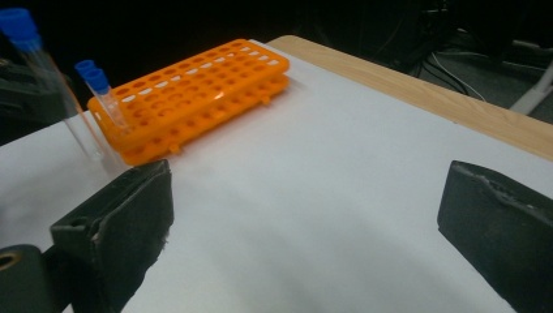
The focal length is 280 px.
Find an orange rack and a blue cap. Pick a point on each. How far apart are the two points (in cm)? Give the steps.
Orange rack: pixel (179, 101), depth ≈ 33.6 cm
Blue cap: pixel (94, 77), depth ≈ 25.0 cm
Offset across the image ≈ 4.7 cm
Depth offset = 33.6 − 25.0 = 8.6 cm
Distance = √(offset across the image² + depth offset²) = √(4.7² + 8.6²) = 9.8 cm
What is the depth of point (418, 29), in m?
1.432
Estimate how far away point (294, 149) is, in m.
0.327
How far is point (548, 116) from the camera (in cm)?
121.7
